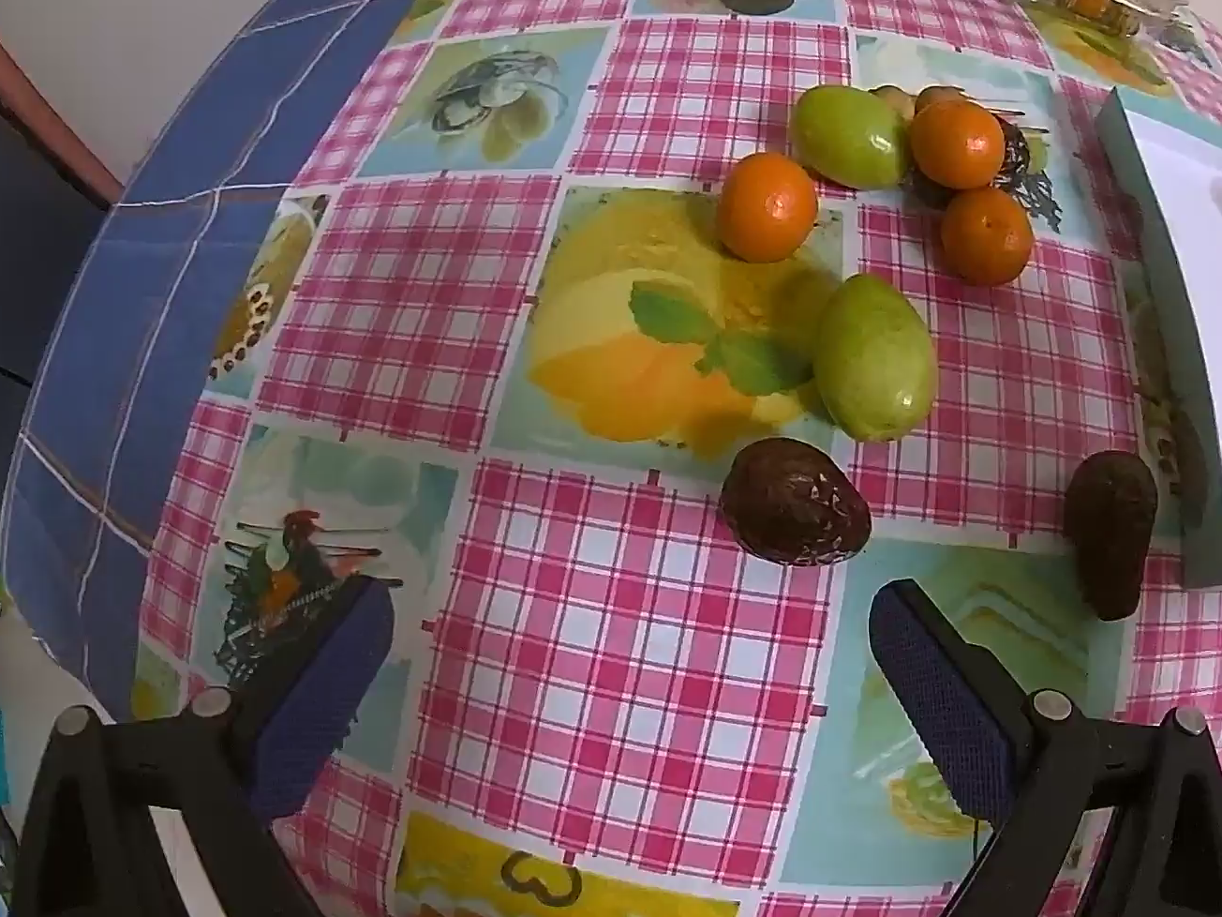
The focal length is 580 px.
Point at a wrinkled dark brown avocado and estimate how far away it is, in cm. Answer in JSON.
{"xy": [791, 505], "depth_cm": 14.7}
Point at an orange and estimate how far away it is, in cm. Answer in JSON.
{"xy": [765, 217], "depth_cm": 18.0}
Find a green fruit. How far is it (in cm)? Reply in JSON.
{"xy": [874, 349], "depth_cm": 15.3}
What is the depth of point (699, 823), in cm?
14.2
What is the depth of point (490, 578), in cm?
18.3
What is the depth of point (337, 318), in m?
0.232
